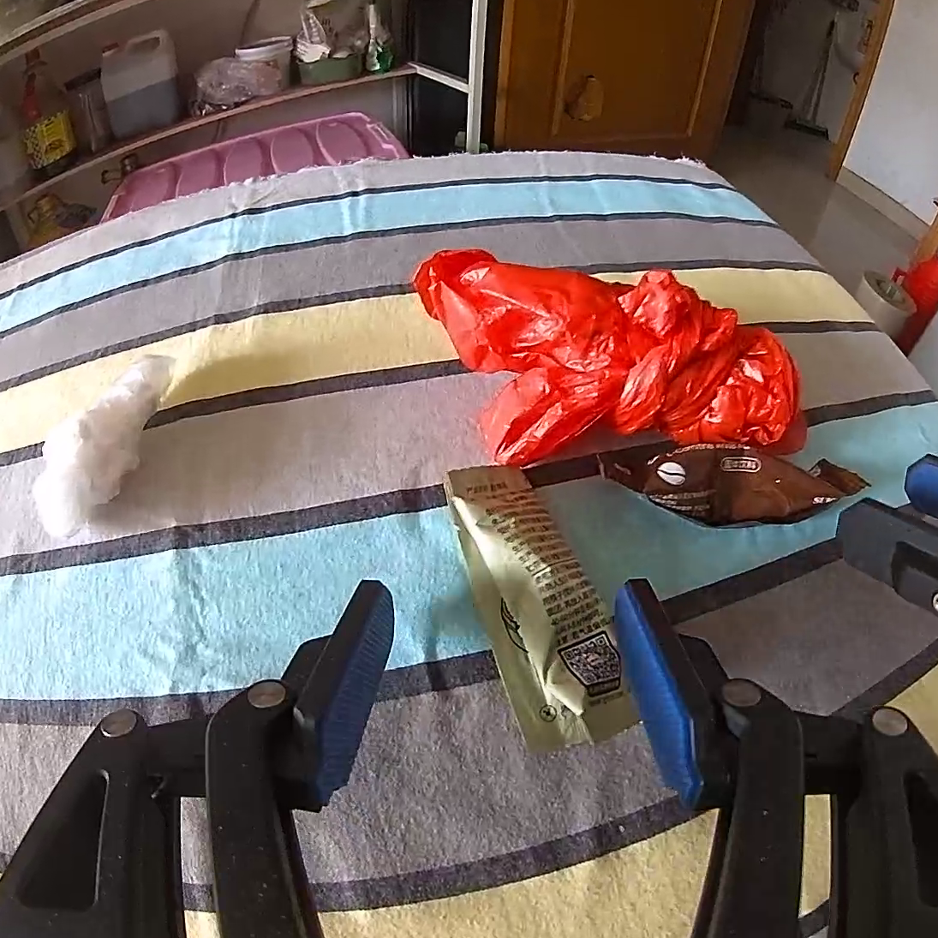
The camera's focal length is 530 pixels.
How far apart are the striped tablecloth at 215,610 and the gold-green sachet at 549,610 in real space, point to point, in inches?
I'd say 3.6 in.
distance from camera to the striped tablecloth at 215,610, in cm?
Maybe 12.4 cm.
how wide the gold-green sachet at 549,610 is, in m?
Around 0.029 m, I'd say.
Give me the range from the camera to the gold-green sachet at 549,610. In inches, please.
That's 4.7 in.
